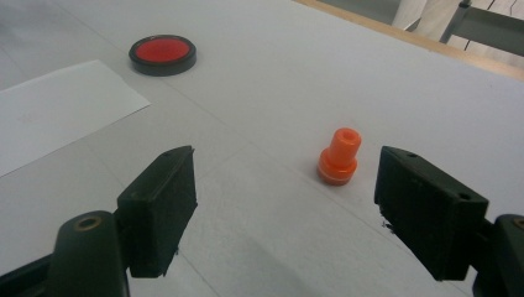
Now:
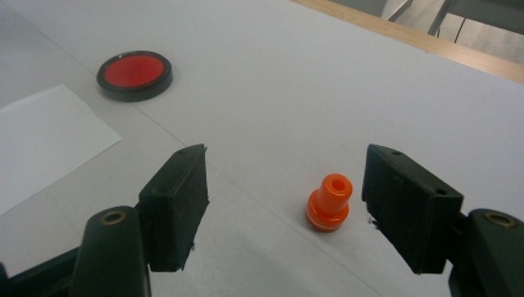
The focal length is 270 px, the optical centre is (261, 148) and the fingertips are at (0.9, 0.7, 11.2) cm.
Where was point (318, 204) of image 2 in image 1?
[329, 159]
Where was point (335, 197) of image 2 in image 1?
[345, 146]
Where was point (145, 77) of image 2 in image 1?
[172, 55]
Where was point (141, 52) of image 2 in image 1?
[170, 36]
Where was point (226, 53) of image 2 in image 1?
[246, 43]
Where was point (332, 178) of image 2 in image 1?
[343, 130]
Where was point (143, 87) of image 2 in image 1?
[171, 63]
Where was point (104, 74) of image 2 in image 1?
[136, 51]
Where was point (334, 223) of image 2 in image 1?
[344, 175]
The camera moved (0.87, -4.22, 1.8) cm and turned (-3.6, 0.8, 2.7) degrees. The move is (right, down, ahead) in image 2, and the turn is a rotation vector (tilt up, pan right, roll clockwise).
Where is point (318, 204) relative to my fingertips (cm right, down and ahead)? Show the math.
Same point in image 1: (329, 159)
Lens distortion: small
With the camera's turn undone = (329, 159) rotated by (3.6, -0.8, -2.7) degrees = (325, 139)
Parallax in y = 139 - 204 = -65 px
Pixels from centre = 139 - 148 = -9 px
Depth = (focal length * move down - pixels from centre * move ahead) / parallax = (270 * (-4.22) - (-9) * 1.8) / (-65) = (-1139.4 - (-16.2)) / (-65) = -1123.2 / (-65) = 17.3 cm
Right of the camera = (x - centre x) * depth / focal length = (318 - 261) * 17.3 / 270 = 3.7 cm
Down from the camera = (y - centre y) * depth / focal length = (204 - 148) * 17.3 / 270 = 3.6 cm
From the fingertips = (right, down, depth) - fingertips = (3.7, 3.6, 17.3) - (0.9, 0.7, 11.2) = (2.8, 2.9, 6.1) cm
Between the fingers? no
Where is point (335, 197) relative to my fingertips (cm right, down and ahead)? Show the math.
Same point in image 1: (345, 146)
Lens distortion: small
With the camera's turn undone = (345, 146) rotated by (3.6, -0.8, -2.7) degrees = (341, 125)
Parallax in y = 125 - 197 = -72 px
Pixels from centre = 125 - 148 = -23 px
Depth = (focal length * move down - pixels from centre * move ahead) / parallax = (270 * (-4.22) - (-23) * 1.8) / (-72) = (-1139.4 - (-41.4)) / (-72) = -1098 / (-72) = 15.2 cm
Right of the camera = (x - centre x) * depth / focal length = (335 - 261) * 15.2 / 270 = 4.2 cm
Down from the camera = (y - centre y) * depth / focal length = (197 - 148) * 15.2 / 270 = 2.8 cm
From the fingertips = (right, down, depth) - fingertips = (4.2, 2.8, 15.2) - (0.9, 0.7, 11.2) = (3.3, 2.1, 4.0) cm
Between the fingers? no
